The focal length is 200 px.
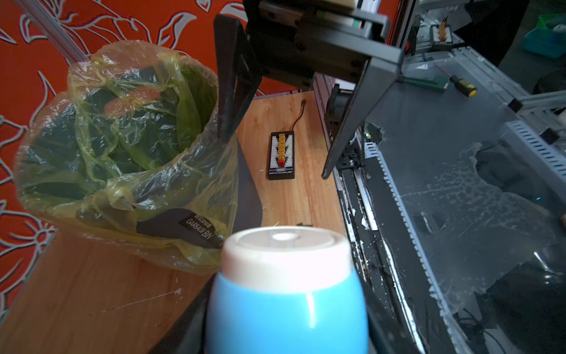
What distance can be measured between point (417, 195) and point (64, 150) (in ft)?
1.962

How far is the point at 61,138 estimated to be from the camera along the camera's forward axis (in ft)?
0.815

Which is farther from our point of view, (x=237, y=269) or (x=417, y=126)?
(x=417, y=126)

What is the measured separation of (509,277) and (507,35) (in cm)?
148.8

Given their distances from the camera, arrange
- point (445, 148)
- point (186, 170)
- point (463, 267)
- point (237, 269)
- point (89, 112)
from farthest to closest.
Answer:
point (445, 148)
point (463, 267)
point (89, 112)
point (186, 170)
point (237, 269)

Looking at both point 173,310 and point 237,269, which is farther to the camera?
point 173,310

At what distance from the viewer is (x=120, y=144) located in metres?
0.303

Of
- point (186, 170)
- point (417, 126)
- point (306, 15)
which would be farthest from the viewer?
point (417, 126)

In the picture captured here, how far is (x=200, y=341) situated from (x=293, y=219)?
38.2 cm

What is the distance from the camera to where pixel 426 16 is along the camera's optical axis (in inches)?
33.23

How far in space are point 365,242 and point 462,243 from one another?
17.2 cm

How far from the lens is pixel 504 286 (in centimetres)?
32.7

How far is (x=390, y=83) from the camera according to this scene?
0.142m

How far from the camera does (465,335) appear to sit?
30.0cm

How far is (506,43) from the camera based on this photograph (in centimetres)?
116.9

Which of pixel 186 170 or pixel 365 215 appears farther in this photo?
pixel 365 215

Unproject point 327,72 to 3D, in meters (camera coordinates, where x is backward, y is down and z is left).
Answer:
(-0.173, -0.081, -0.036)

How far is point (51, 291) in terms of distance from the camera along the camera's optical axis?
0.418m

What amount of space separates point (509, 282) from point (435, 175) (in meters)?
0.209

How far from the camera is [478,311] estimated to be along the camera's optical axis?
314 mm

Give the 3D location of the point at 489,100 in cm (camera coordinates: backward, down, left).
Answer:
(-56.0, -18.8, -57.5)

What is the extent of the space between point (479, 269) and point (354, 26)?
0.434 meters

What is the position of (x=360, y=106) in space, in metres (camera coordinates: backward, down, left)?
(-0.150, -0.046, -0.056)
